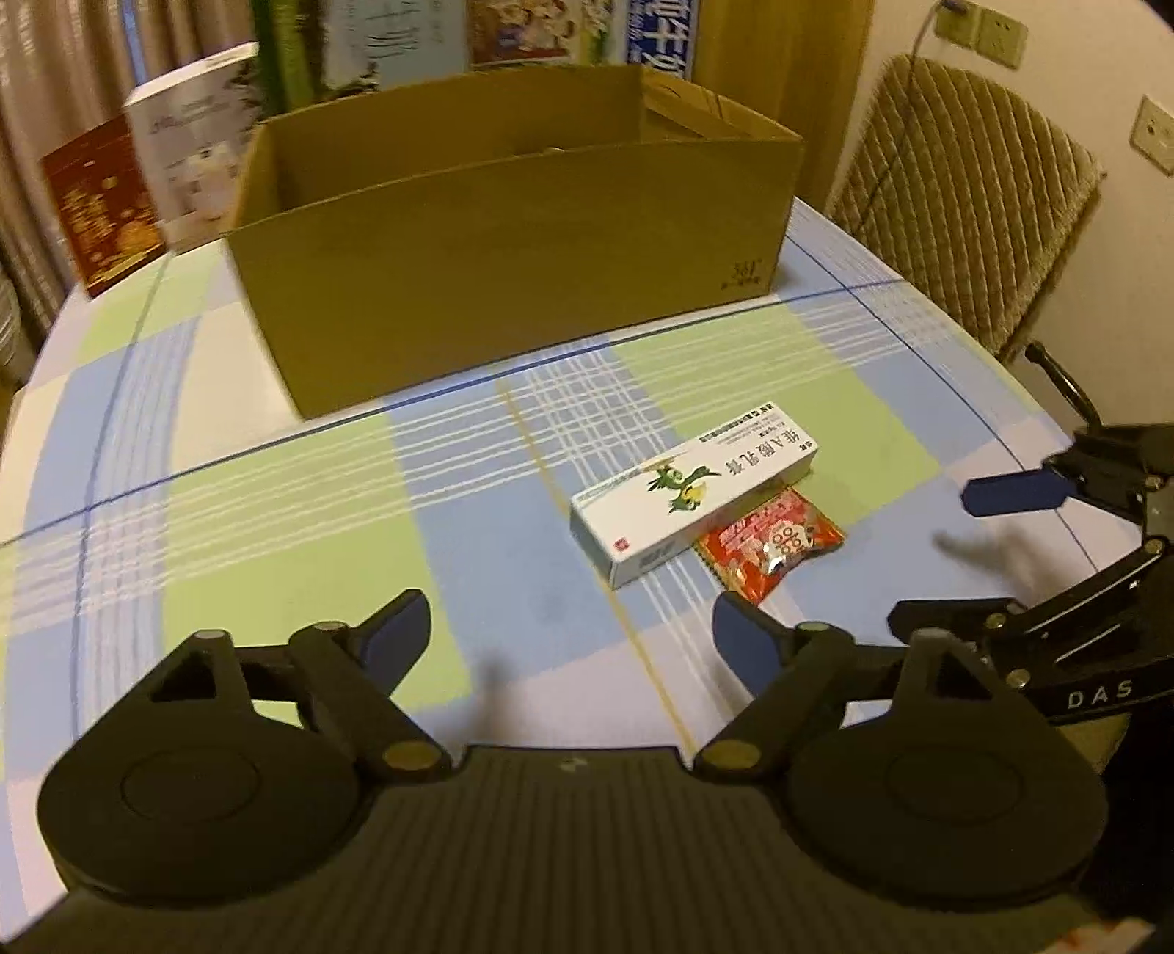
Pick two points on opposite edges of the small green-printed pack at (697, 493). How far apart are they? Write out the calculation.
Physical size: about 4.1 cm
Endpoints: (672, 448), (715, 524)
Size in pixels = sqrt((715 - 672)^2 + (524 - 448)^2) = 87 px
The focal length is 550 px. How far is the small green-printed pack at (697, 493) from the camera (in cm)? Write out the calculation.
Distance = focal length * physical size / size in pixels = 550 * 4.1 / 87 = 25.9 cm
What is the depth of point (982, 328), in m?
0.665
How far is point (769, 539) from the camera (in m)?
0.239
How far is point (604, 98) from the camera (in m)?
0.409
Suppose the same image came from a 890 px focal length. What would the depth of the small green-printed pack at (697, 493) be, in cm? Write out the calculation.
Distance = focal length * physical size / size in pixels = 890 * 4.1 / 87 = 41.9 cm
